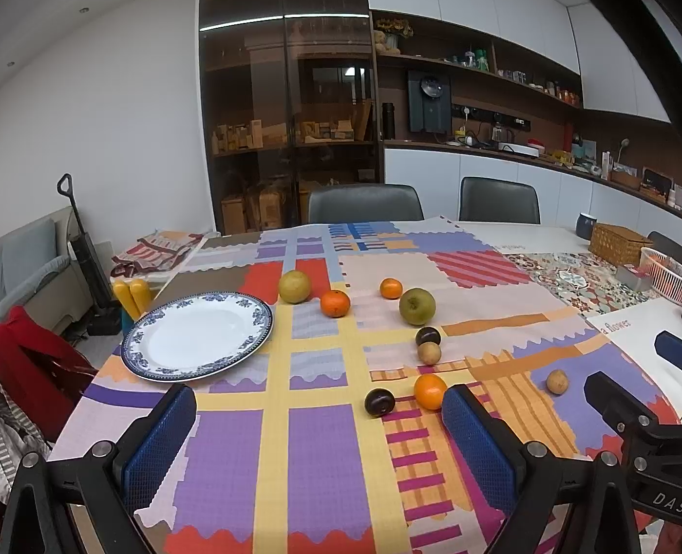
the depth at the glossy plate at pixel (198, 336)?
around 36.8 cm
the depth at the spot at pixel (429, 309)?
around 37.0 cm
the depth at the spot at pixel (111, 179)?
around 143.9 cm
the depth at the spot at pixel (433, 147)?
around 128.7 cm
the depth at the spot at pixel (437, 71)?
around 141.8 cm
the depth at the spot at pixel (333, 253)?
around 64.6 cm
